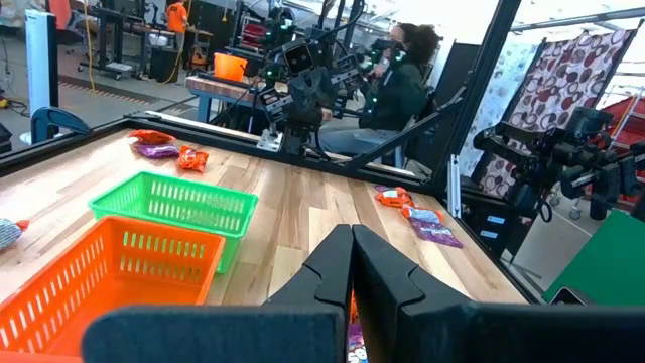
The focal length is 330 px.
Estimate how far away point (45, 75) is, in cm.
263.5
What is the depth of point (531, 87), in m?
3.036
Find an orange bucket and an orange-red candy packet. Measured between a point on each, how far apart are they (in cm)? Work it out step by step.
Orange bucket: at (229, 66), depth ≈ 190.2 cm
Orange-red candy packet: at (191, 161), depth ≈ 58.8 cm
Difference in the image plane ≈ 72.4 cm
Depth difference = 190.2 - 58.8 = 131.4 cm
Straight-line distance = √(difference in the image plane² + depth difference²) = √(72.4² + 131.4²) = 150.0 cm
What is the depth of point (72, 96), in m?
3.641
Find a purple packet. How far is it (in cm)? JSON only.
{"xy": [155, 151], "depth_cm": 60.6}
